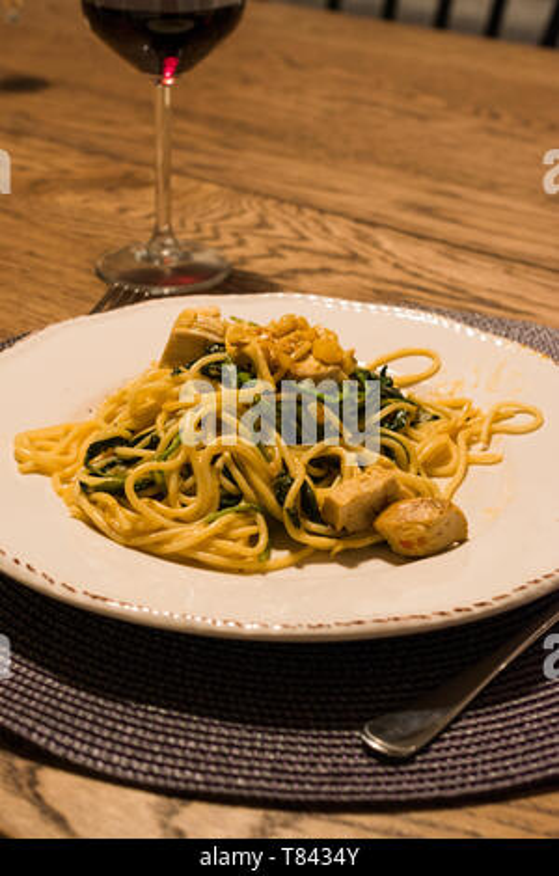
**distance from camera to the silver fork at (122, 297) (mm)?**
It's 749 millimeters away.

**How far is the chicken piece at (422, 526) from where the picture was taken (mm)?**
Close to 543 millimeters.

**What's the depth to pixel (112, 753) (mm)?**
About 500 millimeters from the camera.

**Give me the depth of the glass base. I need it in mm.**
About 772 millimeters.

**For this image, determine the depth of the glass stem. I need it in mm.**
That's 773 millimeters.

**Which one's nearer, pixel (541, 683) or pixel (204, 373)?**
pixel (541, 683)

